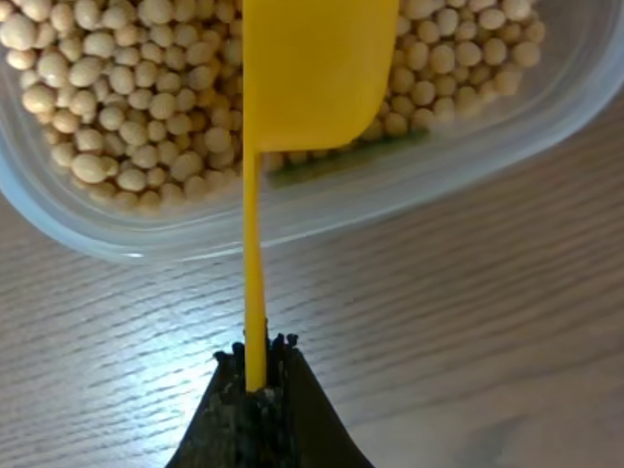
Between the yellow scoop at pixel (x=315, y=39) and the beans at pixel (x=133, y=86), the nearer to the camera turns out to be the yellow scoop.
